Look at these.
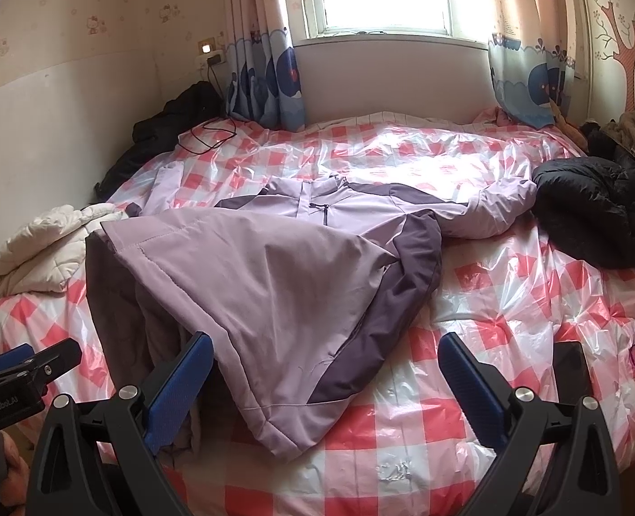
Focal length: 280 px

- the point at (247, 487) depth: 233 millimeters
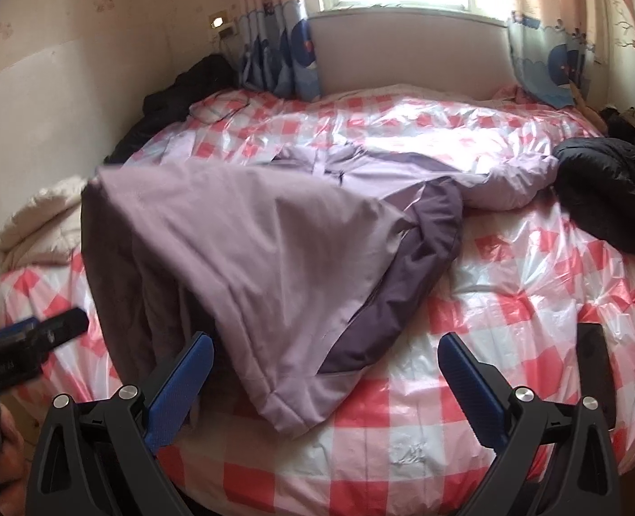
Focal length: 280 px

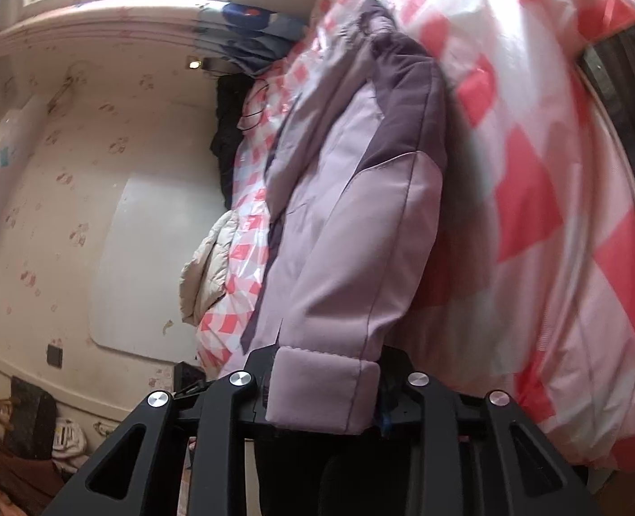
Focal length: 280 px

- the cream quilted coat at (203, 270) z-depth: 807 millimeters
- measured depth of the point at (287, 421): 70 millimeters
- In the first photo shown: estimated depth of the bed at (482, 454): 217 millimeters
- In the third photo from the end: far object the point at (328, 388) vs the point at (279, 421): the point at (328, 388)
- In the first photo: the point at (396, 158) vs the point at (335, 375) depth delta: 601 millimeters
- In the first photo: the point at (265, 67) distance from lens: 900 millimeters
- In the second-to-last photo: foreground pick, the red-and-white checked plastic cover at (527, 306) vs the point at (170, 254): the point at (170, 254)
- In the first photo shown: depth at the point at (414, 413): 273 millimeters
